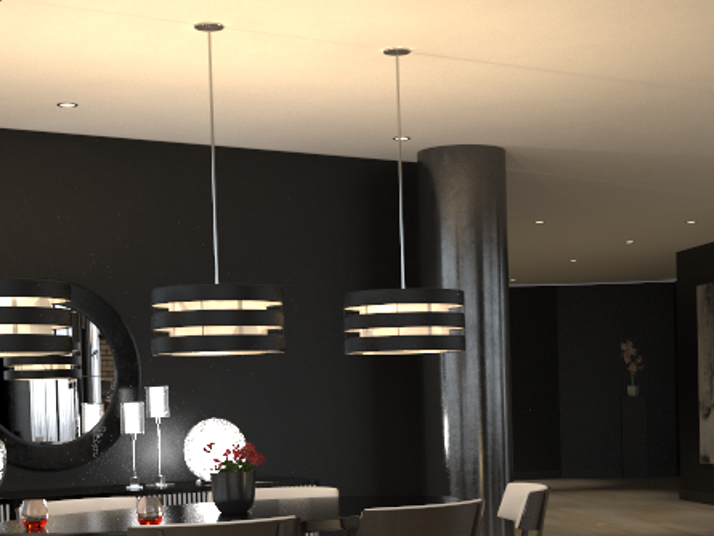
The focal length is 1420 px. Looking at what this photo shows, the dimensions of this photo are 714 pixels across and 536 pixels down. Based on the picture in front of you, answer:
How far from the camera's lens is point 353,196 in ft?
29.6

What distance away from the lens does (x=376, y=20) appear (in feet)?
19.2

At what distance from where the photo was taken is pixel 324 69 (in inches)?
264

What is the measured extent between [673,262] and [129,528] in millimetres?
12911

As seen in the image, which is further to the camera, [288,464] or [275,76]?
[288,464]

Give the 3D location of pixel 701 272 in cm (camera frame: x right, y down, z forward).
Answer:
(363, 4, 1488)

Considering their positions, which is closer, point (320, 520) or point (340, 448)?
point (320, 520)

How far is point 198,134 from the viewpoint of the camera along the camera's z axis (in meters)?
8.20

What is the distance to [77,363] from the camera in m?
7.96

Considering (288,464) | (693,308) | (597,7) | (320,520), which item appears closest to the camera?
(320,520)

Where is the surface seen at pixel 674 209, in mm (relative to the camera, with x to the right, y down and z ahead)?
(2677, -488, 11976)

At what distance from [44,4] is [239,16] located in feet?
2.46

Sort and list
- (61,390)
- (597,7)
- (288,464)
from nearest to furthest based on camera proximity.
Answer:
(597,7) < (61,390) < (288,464)

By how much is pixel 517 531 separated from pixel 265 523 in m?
7.70

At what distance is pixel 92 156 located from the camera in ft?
26.7

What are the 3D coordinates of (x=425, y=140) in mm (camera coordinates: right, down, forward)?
(412, -746, 8544)

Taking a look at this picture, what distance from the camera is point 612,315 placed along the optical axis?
19.9 m

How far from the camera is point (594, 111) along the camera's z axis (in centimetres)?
778

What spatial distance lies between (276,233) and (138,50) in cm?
258

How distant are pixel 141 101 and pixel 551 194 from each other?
14.6 feet

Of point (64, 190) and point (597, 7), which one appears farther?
point (64, 190)

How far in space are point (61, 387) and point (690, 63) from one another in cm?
377

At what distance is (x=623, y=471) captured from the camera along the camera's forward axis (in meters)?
19.4
